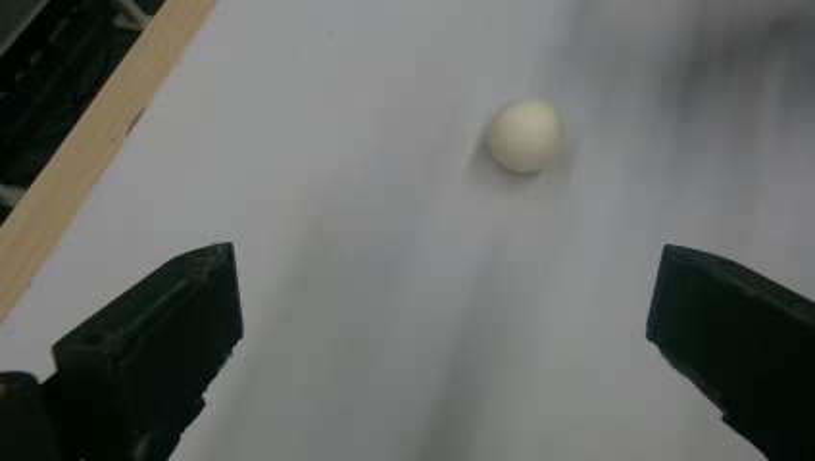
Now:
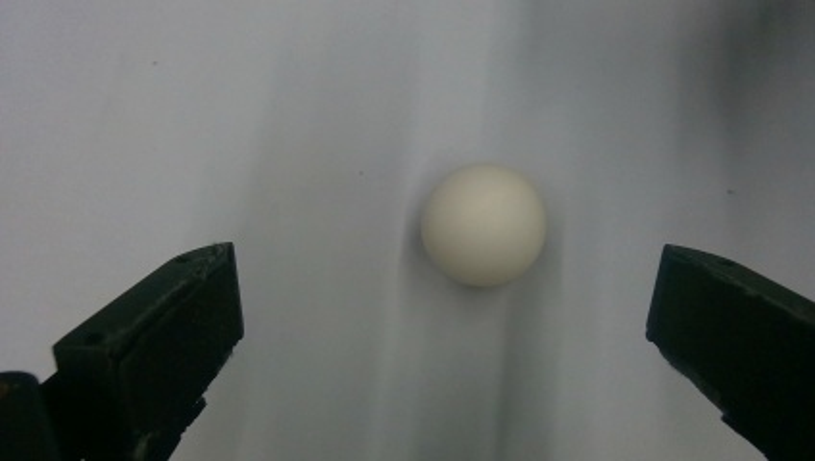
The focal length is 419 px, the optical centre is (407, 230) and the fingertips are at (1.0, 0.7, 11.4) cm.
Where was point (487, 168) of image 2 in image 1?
[529, 100]
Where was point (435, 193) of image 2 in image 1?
[495, 120]
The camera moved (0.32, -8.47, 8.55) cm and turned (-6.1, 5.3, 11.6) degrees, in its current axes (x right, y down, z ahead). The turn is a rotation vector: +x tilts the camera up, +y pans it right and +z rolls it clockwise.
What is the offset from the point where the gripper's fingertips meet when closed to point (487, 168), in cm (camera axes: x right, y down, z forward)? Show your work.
Same point in image 1: (529, 100)
Lens distortion: small
Corrected for the turn = (529, 100) rotated by (6.1, -5.3, -11.6) degrees = (459, 34)
Shift in y = 34 − 168 = -134 px
Pixels from centre = 34 − 230 = -196 px
Depth = (focal length × move down − pixels from centre × move ahead) / shift = (419 × (-8.47) − (-196) × 8.55) / (-134) = (-3548.93 − (-1675.8)) / (-134) = -1873.13 / (-134) = 14.0 cm
Right of the camera = (x − centre x) × depth / focal length = (487 − 407) × 14.0 / 419 = 2.7 cm
Down from the camera = (y − centre y) × depth / focal length = (168 − 230) × 14.0 / 419 = -2.1 cm
Offset = (right, down, depth) − fingertips = (2.7, -2.1, 14.0) − (1.0, 0.7, 11.4) = (1.7, -2.8, 2.6) cm
Would closing now pinch that exact spot? no
